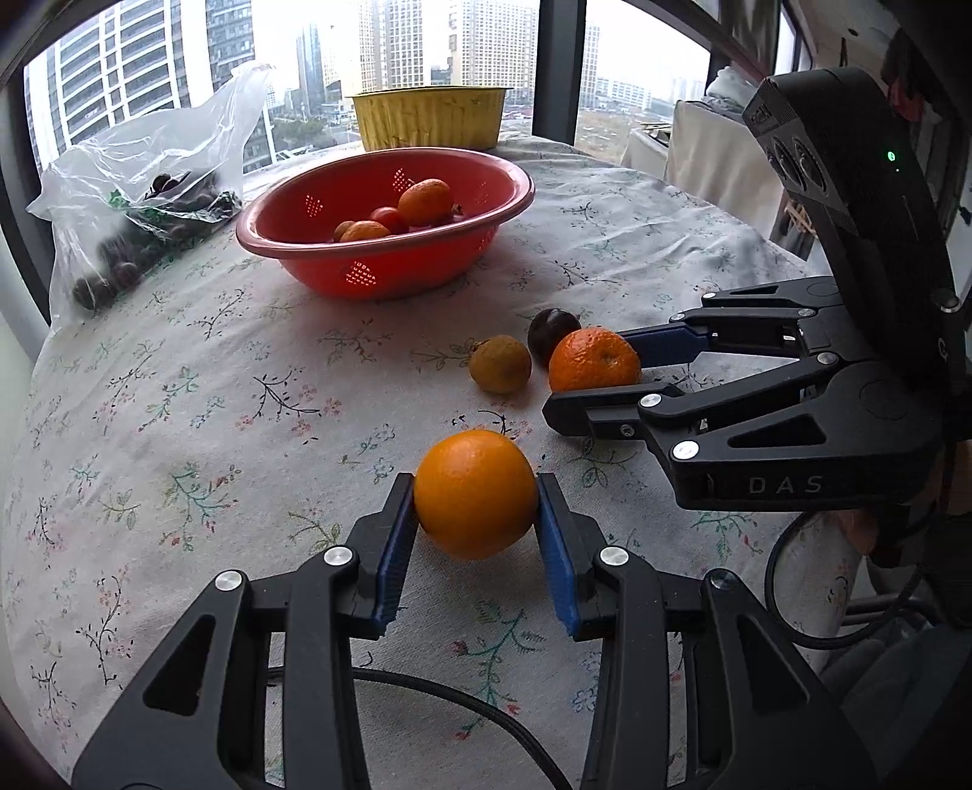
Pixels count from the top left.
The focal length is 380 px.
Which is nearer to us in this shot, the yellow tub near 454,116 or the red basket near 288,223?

The red basket.

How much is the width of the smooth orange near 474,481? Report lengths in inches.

1.4 inches.

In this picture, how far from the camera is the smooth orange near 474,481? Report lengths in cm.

9.9 centimeters.

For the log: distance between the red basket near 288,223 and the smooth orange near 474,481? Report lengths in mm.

245 millimeters.

